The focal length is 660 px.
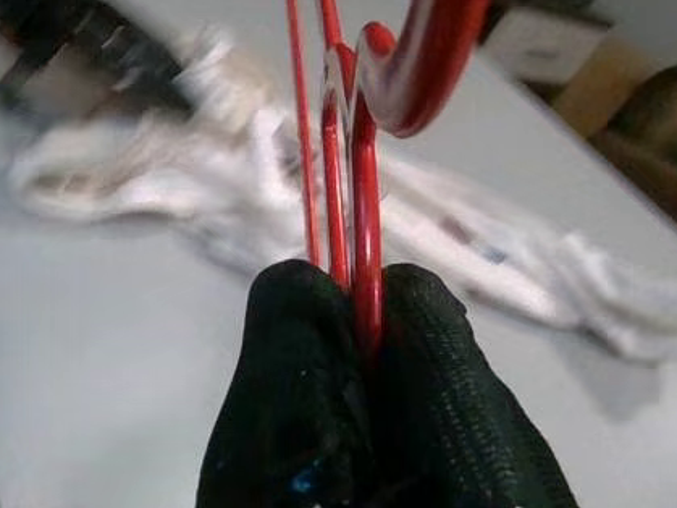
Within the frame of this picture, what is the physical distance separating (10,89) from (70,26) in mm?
98

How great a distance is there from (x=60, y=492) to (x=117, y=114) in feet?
0.641

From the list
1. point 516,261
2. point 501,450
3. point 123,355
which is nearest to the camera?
point 501,450

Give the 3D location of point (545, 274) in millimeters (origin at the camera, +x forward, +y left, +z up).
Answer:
(478, -145, -14)

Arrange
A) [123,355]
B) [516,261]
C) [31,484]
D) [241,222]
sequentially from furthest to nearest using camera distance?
[516,261], [241,222], [123,355], [31,484]

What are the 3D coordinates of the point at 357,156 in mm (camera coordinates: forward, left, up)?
(87, -2, 13)

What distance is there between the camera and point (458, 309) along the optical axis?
0.082 m

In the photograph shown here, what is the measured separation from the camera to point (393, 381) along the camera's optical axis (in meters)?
0.072

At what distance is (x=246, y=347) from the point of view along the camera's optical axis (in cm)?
7.5

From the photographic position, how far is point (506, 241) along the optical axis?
0.475 meters

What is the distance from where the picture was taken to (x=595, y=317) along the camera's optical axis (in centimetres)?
47.7

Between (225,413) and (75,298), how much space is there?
257 millimetres

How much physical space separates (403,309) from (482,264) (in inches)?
15.21

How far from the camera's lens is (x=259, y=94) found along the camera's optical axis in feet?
1.331

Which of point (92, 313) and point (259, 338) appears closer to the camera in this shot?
point (259, 338)

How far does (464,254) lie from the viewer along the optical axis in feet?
1.486

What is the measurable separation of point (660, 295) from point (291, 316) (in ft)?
1.525

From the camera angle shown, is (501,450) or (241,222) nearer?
(501,450)

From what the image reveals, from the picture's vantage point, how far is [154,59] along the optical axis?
32.3 centimetres

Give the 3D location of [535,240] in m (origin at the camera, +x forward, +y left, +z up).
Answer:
(0.496, -0.144, 0.011)

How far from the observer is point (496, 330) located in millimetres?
430

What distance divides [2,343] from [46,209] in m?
0.083

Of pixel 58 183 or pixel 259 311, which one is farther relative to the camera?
pixel 58 183
